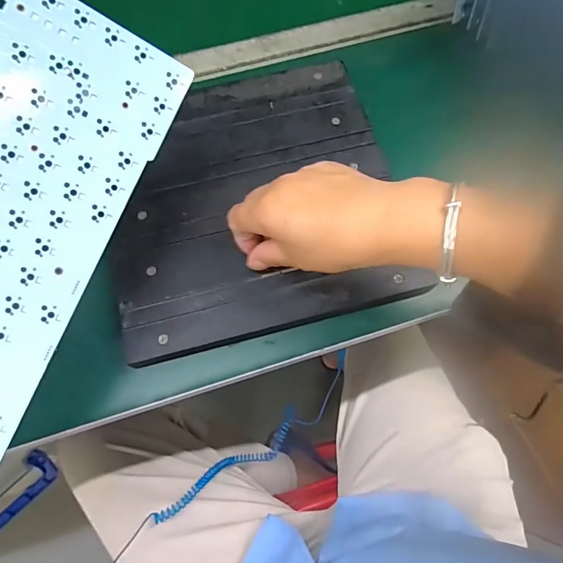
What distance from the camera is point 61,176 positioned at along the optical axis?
0.833 feet

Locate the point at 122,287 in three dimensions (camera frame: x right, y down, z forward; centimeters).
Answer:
(-12.5, 0.4, 32.6)

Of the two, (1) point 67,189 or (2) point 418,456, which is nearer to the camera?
(1) point 67,189

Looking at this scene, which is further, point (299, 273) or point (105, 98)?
point (299, 273)

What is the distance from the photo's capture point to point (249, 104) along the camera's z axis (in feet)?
1.30

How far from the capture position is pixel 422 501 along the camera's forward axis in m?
0.41

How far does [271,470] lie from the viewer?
644 millimetres

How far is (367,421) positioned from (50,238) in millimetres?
440

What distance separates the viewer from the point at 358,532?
1.269 ft

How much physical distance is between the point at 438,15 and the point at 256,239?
0.36m

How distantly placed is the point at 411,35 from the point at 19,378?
0.48m

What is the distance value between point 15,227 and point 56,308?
0.05m

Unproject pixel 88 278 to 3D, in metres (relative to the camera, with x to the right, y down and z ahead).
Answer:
(-0.121, -0.002, 0.259)

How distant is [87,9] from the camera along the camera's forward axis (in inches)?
10.10

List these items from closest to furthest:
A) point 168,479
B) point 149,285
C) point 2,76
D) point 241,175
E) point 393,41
point 2,76
point 149,285
point 241,175
point 393,41
point 168,479

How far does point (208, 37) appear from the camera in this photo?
2.189 feet

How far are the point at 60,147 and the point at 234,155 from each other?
15.2cm

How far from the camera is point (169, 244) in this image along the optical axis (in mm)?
345

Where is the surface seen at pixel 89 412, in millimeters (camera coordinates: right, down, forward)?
(-150, 102, 324)

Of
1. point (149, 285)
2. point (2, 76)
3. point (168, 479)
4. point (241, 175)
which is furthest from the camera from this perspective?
point (168, 479)

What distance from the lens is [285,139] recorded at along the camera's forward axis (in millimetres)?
379

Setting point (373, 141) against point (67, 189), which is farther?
point (373, 141)

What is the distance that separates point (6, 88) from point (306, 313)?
0.24 m
